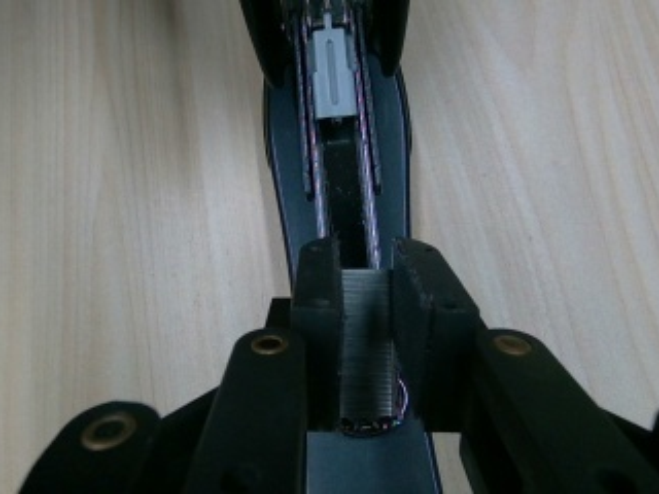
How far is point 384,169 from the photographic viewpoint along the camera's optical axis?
153mm

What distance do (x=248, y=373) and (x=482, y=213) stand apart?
126 mm

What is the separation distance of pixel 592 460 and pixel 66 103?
0.688 feet

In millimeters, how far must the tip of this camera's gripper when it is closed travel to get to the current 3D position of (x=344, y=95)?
54

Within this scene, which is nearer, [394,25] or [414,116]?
[394,25]

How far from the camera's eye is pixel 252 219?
170 millimetres

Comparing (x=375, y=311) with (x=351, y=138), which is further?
(x=351, y=138)

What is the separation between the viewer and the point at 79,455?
0.052 m

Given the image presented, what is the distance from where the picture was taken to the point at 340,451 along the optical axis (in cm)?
13.7

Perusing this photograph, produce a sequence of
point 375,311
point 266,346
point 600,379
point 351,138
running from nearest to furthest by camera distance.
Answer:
point 266,346 < point 375,311 < point 351,138 < point 600,379

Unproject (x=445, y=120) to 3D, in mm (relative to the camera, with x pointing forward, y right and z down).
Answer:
(173, 45, -49)

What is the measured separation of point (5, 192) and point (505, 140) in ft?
0.651

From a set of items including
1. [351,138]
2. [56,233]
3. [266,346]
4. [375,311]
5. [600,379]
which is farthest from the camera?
[56,233]

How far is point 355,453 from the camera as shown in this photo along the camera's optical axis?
0.136 m

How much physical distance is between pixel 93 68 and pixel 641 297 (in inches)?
9.05

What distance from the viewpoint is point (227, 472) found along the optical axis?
0.048 metres

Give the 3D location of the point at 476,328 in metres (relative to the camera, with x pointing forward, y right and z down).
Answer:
(0.073, 0.024, 0.013)

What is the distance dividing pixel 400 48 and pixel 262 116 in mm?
65

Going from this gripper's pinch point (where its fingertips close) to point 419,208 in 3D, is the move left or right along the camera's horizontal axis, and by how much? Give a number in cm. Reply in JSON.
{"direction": "right", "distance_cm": 2.5}

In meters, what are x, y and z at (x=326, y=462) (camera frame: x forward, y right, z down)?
(0.137, -0.001, 0.066)

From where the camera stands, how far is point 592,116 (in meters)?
0.170

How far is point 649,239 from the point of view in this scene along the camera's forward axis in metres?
0.160

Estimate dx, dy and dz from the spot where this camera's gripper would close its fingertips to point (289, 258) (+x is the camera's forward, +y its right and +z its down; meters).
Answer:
(0.037, -0.022, -0.003)

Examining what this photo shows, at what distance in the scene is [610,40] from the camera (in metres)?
0.176

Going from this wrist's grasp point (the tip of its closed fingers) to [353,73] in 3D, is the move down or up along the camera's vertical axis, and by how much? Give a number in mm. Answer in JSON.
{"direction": "up", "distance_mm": 58}

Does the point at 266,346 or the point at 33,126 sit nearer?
the point at 266,346

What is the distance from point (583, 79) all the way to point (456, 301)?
5.72 inches
